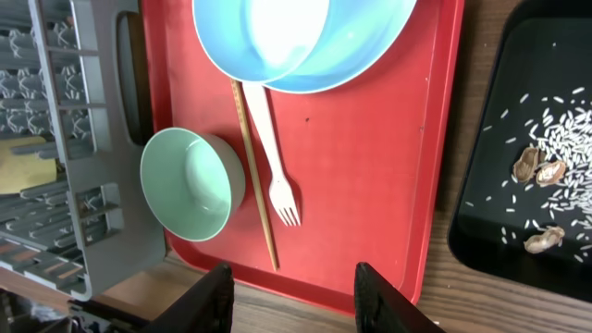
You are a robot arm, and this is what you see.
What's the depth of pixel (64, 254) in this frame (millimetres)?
421 millimetres
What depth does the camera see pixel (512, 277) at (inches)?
8.5 inches
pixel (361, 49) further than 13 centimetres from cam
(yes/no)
Yes
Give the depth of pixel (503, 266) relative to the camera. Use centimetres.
22.4 centimetres
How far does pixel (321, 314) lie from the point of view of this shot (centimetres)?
32.9 centimetres
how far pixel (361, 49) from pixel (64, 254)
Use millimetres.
474 millimetres
